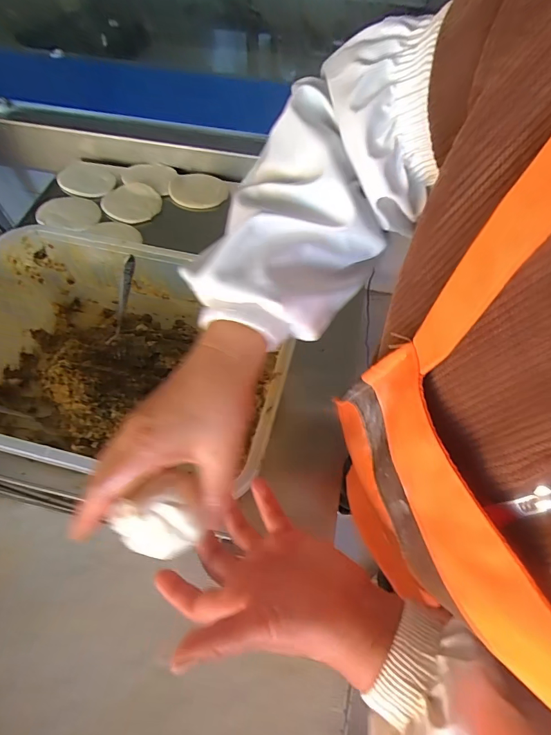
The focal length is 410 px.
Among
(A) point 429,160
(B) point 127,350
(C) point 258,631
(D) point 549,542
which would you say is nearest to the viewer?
(D) point 549,542

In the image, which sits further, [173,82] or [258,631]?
[173,82]

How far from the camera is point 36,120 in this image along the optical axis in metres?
0.802

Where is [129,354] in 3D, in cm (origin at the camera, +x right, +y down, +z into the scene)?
(-18.2, -1.6, 50.6)

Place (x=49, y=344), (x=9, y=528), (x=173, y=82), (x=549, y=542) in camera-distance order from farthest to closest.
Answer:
(x=173, y=82), (x=49, y=344), (x=9, y=528), (x=549, y=542)

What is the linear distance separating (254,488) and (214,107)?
1.117 m

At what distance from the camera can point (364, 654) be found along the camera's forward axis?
223 mm

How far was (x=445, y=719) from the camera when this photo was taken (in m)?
0.189

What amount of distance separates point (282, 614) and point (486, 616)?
0.103m

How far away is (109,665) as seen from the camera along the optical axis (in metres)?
0.379

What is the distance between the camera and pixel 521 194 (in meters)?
0.164

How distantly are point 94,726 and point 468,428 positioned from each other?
16.01 inches

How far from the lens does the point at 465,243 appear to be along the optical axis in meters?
0.210

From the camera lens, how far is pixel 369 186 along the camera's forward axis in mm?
243

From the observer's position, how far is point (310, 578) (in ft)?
0.807

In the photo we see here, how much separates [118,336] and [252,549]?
32.0cm

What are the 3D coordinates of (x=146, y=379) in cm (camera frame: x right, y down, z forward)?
(-16.1, 1.5, 50.5)

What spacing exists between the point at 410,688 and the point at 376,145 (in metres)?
0.300

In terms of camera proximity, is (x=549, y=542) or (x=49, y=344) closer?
(x=549, y=542)

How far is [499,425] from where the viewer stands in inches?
7.57

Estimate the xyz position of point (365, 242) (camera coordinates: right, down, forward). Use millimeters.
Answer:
(62, -85, 276)

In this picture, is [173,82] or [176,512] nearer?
[176,512]

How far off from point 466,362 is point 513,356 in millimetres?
22
